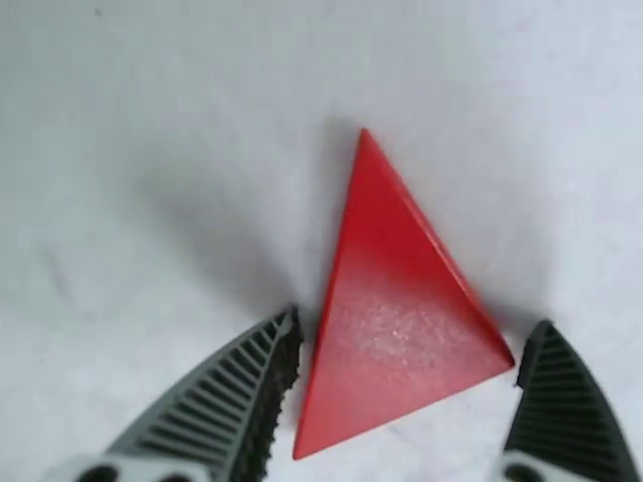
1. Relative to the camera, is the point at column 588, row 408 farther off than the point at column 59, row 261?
No
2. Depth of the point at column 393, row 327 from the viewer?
11.5 cm
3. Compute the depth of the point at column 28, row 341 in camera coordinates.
12.6 cm
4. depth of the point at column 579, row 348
11.9 cm
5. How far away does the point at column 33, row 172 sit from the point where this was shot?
10.2 cm
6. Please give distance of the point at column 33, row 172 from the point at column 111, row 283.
3.2 cm
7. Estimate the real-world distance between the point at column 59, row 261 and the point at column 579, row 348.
13.4 cm
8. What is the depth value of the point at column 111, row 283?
11.6 cm
